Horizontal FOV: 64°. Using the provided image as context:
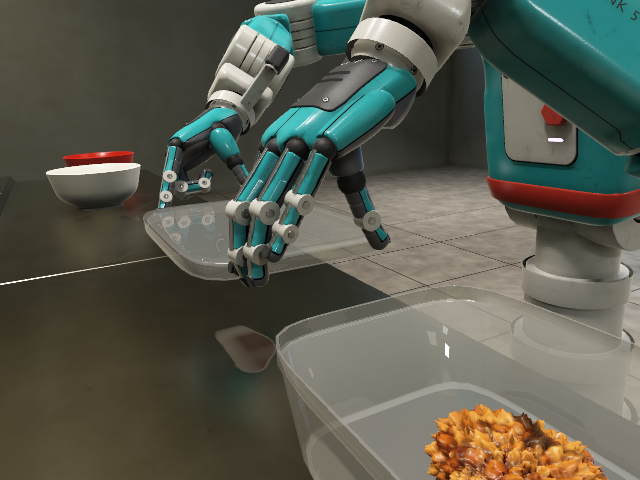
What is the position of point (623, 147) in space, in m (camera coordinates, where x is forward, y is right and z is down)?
(0.256, 0.153, -0.047)

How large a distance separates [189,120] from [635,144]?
5552 millimetres

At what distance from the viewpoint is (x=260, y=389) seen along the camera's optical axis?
25.5 cm

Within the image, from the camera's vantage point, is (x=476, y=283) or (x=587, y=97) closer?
(x=587, y=97)

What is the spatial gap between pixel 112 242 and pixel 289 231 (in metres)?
0.41

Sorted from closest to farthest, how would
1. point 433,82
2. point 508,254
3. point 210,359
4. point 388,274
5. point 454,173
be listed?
point 210,359, point 388,274, point 508,254, point 454,173, point 433,82

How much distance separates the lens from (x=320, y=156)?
0.677 feet

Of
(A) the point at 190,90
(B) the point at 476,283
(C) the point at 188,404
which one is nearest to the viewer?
(C) the point at 188,404

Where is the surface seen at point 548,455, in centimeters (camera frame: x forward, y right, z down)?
(16.6, 7.5, 7.1)

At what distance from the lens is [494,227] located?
144.63 inches

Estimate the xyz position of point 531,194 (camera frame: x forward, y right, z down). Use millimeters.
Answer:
(557, 232, -50)

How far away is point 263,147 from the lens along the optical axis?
0.23m

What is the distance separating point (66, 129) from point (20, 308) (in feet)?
16.98

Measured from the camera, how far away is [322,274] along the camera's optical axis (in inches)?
16.67

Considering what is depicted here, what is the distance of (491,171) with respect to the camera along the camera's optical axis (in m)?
0.60

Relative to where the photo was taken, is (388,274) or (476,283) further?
(388,274)

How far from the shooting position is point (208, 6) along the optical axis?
5282 mm

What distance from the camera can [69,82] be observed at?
4841 mm

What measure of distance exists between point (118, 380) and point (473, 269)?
8.870ft

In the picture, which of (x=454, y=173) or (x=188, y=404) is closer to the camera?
(x=188, y=404)

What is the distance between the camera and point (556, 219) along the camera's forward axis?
0.56 m

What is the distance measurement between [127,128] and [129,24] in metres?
1.00

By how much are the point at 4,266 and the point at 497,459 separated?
0.49 metres
